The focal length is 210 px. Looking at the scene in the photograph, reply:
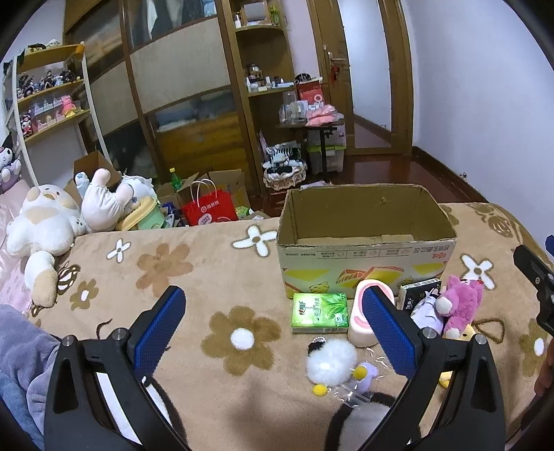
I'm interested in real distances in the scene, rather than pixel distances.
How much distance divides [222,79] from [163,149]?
0.658 meters

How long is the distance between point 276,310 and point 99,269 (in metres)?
0.490

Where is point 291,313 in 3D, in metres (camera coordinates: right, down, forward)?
(0.024, 0.124, 0.290)

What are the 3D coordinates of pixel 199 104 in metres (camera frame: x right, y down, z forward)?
(-0.488, -0.790, 1.170)

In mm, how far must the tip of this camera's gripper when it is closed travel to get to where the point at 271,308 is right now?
193

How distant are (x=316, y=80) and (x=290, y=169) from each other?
0.803 meters

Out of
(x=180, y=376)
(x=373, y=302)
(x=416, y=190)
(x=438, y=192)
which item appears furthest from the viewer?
(x=438, y=192)

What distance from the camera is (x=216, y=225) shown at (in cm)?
49.8

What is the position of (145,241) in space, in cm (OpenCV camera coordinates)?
(-34.2, 4.0, 49.5)

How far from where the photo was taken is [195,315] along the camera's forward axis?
1.015ft

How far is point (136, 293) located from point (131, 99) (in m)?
1.368

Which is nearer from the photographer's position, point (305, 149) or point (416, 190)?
point (416, 190)

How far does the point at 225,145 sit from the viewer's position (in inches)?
51.98

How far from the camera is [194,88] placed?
1017 millimetres

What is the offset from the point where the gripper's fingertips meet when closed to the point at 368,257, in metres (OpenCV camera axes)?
(0.111, 0.001, 0.102)

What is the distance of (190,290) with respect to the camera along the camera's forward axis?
352 mm

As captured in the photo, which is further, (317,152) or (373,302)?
(317,152)

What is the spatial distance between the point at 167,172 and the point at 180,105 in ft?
1.654

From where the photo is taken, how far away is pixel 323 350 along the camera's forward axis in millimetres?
203

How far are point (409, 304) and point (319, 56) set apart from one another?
1.850 m

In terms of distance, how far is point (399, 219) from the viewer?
344 millimetres

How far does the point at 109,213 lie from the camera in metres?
0.621

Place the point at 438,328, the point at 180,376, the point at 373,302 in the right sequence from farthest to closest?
1. the point at 180,376
2. the point at 438,328
3. the point at 373,302

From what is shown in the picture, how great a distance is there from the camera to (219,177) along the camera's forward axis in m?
1.254

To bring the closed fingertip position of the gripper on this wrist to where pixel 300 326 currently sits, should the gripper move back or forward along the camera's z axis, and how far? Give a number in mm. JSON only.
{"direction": "forward", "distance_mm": 116}

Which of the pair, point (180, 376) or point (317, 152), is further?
point (317, 152)

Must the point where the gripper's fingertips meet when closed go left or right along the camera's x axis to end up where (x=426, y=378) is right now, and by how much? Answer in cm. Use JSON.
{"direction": "right", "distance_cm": 4.8}
